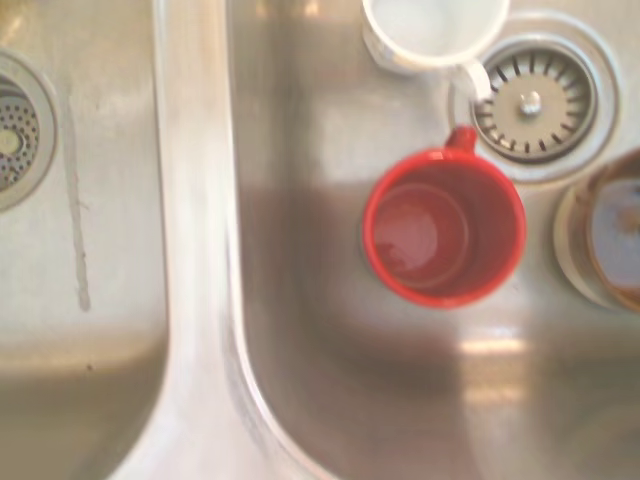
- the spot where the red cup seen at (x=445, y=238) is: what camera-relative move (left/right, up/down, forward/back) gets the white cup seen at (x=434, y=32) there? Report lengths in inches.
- Right by 0.5 inches, down by 5.4 inches, forward by 0.8 inches.
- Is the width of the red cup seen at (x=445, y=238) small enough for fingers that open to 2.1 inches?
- No.
